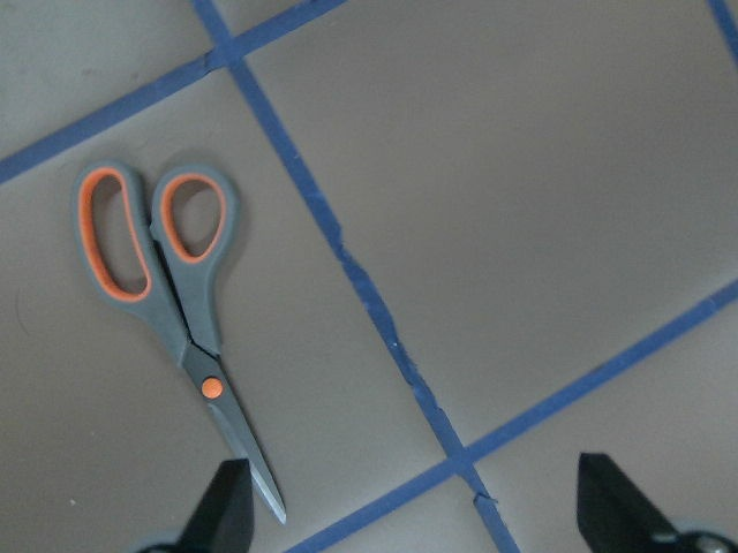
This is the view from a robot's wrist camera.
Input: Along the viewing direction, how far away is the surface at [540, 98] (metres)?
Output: About 0.276 metres.
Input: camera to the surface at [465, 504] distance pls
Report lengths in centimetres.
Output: Roughly 28.5 centimetres.
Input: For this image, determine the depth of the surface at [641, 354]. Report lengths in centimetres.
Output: 28.9 centimetres.
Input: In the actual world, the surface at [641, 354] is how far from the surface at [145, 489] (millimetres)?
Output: approx 268 millimetres
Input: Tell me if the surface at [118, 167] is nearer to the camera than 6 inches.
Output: nope
